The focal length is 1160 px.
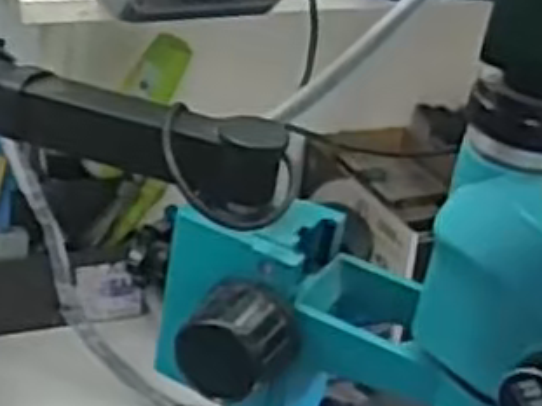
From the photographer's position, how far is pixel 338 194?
918 mm

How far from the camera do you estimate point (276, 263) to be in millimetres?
563

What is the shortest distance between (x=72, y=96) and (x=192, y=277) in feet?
0.36

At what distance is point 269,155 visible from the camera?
1.919 ft

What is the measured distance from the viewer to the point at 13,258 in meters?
0.80

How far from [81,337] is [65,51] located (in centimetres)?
20.8

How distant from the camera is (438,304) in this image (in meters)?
0.53

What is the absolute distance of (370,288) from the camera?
617 millimetres

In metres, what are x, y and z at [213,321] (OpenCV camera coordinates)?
(-0.027, 0.055, 0.542)

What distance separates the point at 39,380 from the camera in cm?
77.7

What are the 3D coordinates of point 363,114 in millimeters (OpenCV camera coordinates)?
(77, -74, 975)

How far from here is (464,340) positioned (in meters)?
0.53

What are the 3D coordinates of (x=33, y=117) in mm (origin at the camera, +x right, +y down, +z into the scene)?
(-123, -44, 591)

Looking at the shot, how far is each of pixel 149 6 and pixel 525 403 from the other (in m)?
0.27

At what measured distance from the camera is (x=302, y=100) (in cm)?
59.6
